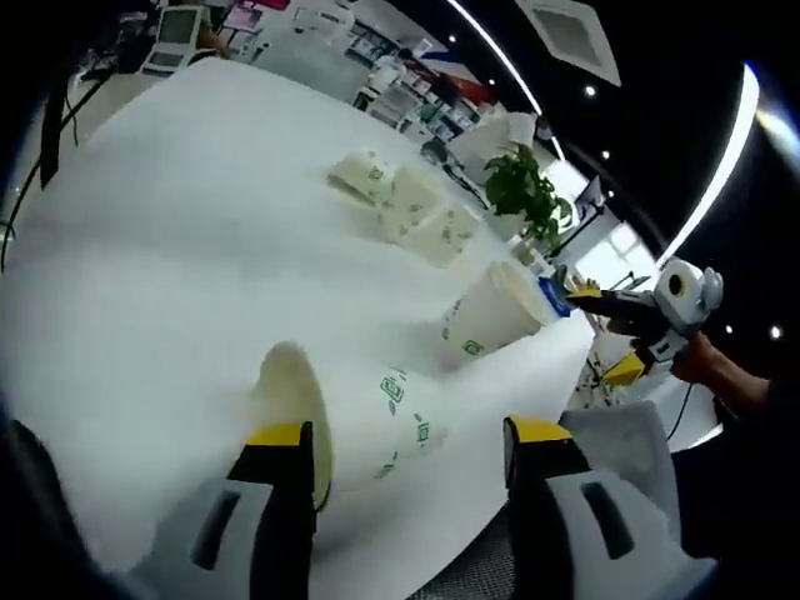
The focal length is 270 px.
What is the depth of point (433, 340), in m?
0.26
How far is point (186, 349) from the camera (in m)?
0.11
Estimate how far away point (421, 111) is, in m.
3.59
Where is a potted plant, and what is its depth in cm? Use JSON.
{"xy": [525, 194], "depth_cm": 75.5}
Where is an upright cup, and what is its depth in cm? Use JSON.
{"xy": [488, 319], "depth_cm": 20.9}
